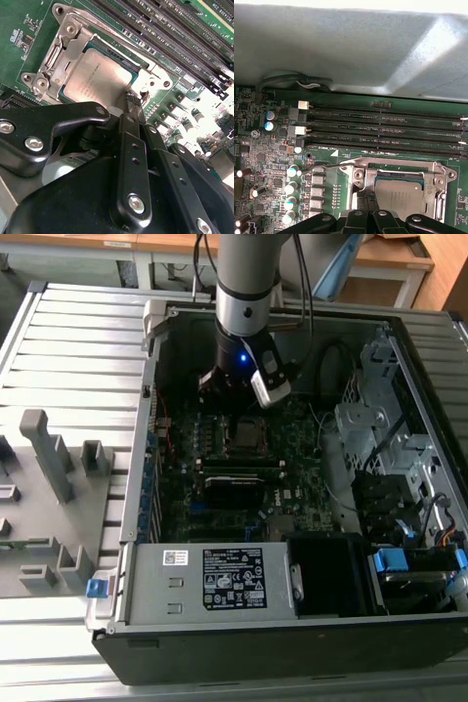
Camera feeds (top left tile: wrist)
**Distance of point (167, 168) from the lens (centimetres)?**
9.0 centimetres.

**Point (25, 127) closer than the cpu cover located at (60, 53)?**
Yes.

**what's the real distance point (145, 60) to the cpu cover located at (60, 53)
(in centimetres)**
6.2 centimetres.

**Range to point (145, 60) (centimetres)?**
15.0 centimetres.

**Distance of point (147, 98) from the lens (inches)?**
6.3 inches.

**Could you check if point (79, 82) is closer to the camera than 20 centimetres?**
Yes.

